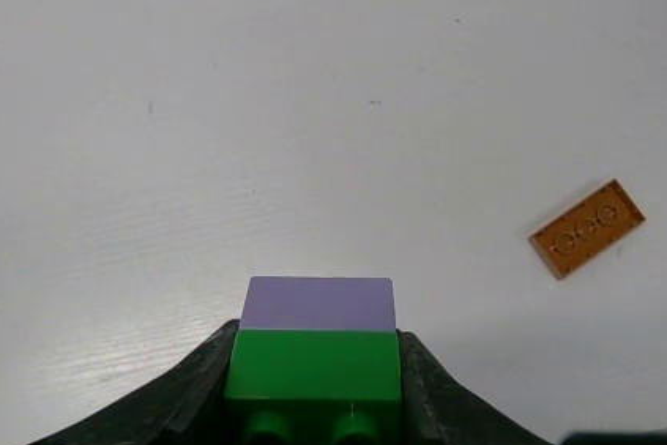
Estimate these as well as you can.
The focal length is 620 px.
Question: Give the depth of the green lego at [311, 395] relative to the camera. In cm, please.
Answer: Approximately 10.8 centimetres.

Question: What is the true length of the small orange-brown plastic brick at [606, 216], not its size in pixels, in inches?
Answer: About 2.7 inches.

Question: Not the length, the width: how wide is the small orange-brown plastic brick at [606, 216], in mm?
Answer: Just about 31 millimetres.

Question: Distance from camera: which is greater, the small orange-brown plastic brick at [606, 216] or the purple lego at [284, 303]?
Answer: The small orange-brown plastic brick.

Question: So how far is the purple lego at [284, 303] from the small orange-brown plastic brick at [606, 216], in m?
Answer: Around 0.302 metres, point to point.

